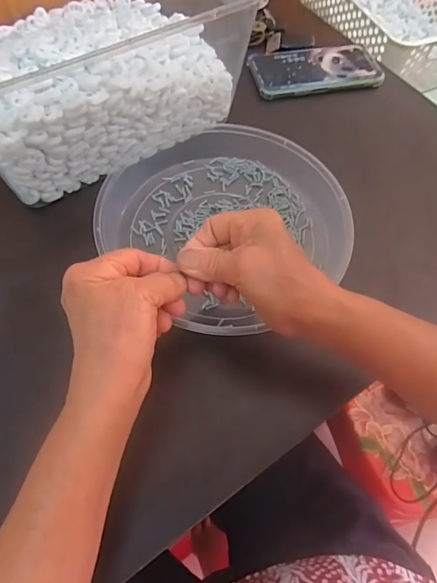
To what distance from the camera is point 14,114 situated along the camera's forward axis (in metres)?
0.33

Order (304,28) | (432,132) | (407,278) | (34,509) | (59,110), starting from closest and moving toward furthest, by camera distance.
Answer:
(34,509)
(59,110)
(407,278)
(432,132)
(304,28)

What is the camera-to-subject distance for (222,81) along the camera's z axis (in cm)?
42.3

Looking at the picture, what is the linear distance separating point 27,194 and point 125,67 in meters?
0.15

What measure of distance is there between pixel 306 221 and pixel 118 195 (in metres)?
0.19

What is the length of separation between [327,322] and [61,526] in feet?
0.62

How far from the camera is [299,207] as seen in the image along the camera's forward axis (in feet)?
1.38

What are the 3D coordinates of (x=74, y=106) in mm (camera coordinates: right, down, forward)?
(-120, -154, 332)

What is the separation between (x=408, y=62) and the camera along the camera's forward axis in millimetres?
599

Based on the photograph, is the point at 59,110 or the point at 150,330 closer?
the point at 150,330

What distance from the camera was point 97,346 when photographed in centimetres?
22.4

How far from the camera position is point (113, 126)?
1.249 feet

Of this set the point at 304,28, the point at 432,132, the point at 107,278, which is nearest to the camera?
the point at 107,278

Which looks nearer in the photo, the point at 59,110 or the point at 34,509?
the point at 34,509

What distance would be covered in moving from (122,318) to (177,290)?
0.05 metres

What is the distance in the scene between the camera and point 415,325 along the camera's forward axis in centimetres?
25.9

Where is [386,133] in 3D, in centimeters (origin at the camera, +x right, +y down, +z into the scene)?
(20.2, -19.0, 47.9)

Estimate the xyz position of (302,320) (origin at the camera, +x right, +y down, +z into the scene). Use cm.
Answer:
(5.5, 1.9, 25.9)

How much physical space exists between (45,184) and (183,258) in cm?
19.3

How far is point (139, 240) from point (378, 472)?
0.50 meters

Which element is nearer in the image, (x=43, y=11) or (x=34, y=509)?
(x=34, y=509)

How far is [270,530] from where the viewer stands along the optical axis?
1.397ft

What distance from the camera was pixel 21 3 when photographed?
513 mm
